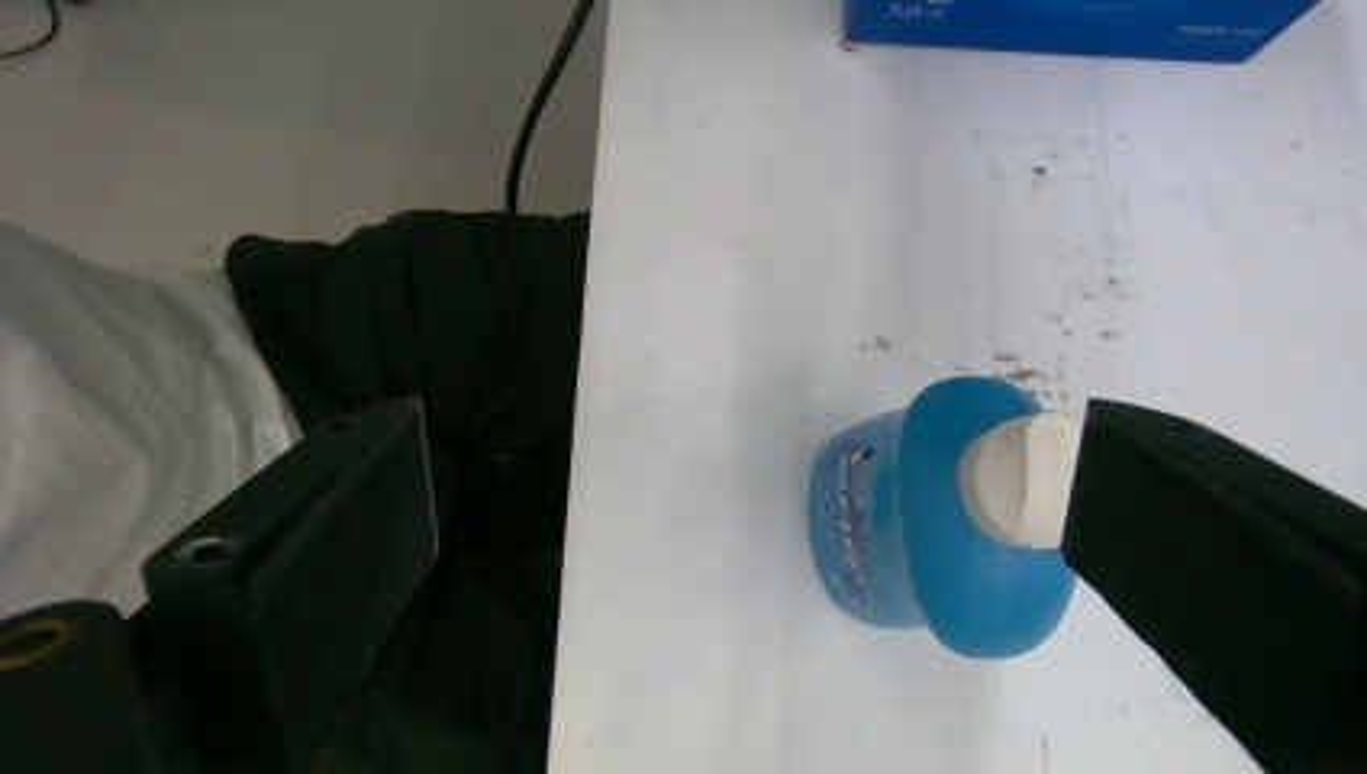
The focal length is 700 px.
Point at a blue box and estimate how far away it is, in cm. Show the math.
Location: (1165, 33)
Opposite edges: (846, 30), (1281, 30)
Size in pixels = 1281 - 846 = 435 px
Physical size: about 24.3 cm
Distance = focal length * physical size / size in pixels = 700 * 24.3 / 435 = 39.1 cm
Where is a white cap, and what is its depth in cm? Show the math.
Location: (1017, 462)
Opposite edges: (1018, 417), (1018, 546)
Size in pixels = 546 - 417 = 129 px
Physical size: about 3.2 cm
Distance = focal length * physical size / size in pixels = 700 * 3.2 / 129 = 17.4 cm
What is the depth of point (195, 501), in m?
0.383
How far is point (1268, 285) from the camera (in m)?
0.389
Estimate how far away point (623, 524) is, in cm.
35.6
